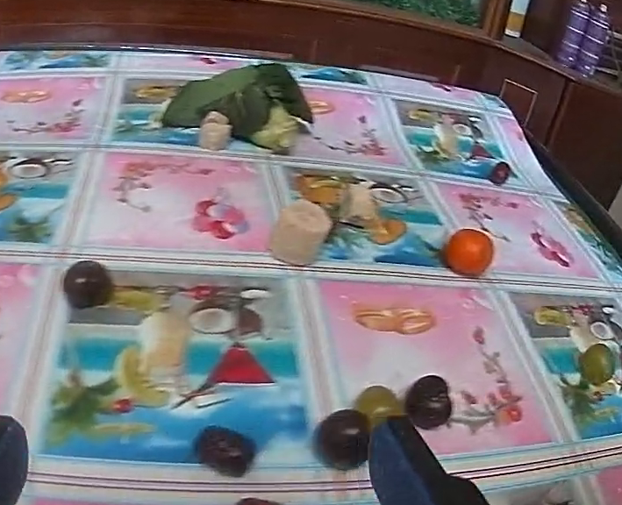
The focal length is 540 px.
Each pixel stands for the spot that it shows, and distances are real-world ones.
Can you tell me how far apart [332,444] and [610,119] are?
5.097 feet

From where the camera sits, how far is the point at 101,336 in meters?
0.258

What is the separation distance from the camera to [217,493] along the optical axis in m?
0.206

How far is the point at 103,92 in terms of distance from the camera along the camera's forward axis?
0.491 meters

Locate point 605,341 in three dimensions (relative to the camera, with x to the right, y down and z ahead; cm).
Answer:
(22.2, 6.1, 35.4)

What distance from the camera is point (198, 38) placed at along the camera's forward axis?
3.991 ft

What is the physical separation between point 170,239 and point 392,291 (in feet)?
0.475

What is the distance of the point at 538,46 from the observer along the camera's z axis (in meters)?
1.483

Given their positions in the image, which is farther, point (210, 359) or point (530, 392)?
point (530, 392)

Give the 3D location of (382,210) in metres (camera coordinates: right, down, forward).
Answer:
(0.057, -0.033, 0.424)

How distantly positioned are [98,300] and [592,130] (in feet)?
5.044

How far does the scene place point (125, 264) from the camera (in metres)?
0.305

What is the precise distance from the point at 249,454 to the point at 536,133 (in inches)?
57.67

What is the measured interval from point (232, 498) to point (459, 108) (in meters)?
0.528

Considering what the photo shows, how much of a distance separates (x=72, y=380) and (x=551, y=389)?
0.273 metres

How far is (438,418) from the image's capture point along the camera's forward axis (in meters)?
0.254

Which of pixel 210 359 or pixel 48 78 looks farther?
pixel 48 78

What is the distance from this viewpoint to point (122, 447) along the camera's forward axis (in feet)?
0.694

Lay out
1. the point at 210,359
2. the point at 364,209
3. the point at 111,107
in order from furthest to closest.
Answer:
the point at 111,107, the point at 364,209, the point at 210,359

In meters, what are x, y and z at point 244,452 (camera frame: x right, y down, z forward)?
(-0.025, 0.082, 0.211)

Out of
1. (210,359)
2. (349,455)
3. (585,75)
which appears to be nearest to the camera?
(349,455)

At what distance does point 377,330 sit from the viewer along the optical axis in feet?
1.014

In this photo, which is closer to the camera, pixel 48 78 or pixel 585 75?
pixel 48 78
